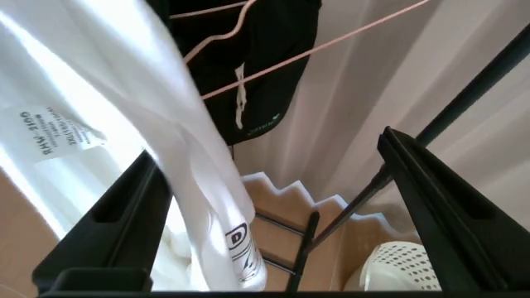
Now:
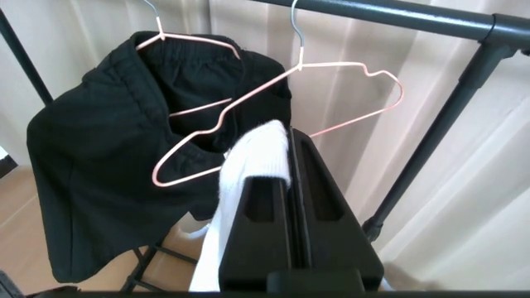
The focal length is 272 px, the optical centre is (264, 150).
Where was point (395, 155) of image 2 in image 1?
[426, 90]
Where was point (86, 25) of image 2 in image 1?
out of view
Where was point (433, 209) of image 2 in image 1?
[455, 152]
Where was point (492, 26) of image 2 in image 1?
out of view
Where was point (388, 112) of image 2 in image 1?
[434, 35]
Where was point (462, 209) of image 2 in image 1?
[488, 154]
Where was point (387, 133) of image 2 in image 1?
[425, 62]
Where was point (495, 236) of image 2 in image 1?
[515, 184]
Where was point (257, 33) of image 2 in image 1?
out of view
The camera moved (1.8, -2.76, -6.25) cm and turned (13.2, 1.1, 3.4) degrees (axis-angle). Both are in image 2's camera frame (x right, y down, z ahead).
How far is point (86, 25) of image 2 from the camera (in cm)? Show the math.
Same point in image 1: out of view, so can't triangulate
Estimated depth ~ 69.8 cm
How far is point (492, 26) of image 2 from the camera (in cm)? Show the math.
Same point in image 1: out of view, so can't triangulate
Estimated depth ~ 24.4 cm
